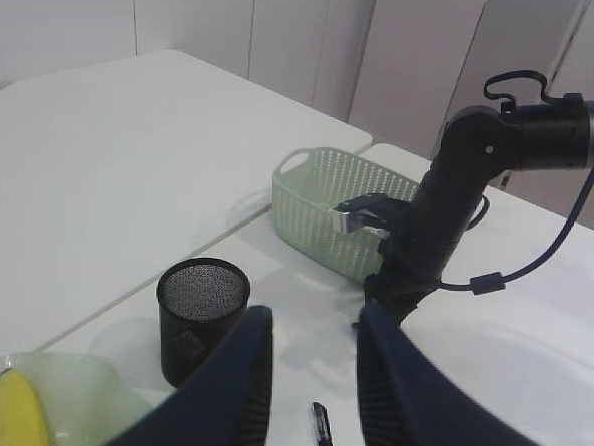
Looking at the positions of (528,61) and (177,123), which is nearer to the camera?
(177,123)

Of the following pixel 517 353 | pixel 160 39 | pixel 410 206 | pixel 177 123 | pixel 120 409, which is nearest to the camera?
pixel 120 409

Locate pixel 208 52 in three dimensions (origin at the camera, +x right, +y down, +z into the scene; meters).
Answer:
(-0.245, -0.474, 1.372)

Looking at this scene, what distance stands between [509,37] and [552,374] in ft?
4.865

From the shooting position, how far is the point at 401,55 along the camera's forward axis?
6.483 ft

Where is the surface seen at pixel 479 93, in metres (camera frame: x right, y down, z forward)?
(0.693, -0.491, 1.861)

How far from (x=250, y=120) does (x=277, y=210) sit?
374 millimetres

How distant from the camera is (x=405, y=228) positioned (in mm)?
484

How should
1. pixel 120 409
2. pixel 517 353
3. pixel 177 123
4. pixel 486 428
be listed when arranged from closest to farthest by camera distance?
pixel 486 428 < pixel 120 409 < pixel 517 353 < pixel 177 123

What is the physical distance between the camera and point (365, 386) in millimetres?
107

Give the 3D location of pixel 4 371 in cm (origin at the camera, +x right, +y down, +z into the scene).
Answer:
(-24.7, 12.5, 42.8)

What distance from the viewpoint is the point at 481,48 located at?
1.786m

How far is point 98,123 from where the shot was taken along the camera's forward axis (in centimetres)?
88.6

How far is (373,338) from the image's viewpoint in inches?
3.91

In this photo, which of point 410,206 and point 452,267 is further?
point 452,267

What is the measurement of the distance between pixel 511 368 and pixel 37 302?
1.744 ft

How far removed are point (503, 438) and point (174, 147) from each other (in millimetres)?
840

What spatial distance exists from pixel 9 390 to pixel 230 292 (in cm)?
19.4

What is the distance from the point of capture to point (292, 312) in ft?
1.935

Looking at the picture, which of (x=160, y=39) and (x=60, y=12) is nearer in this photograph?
(x=60, y=12)

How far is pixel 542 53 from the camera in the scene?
1.666 meters

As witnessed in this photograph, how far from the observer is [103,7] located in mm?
1061

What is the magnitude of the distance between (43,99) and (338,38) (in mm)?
1251
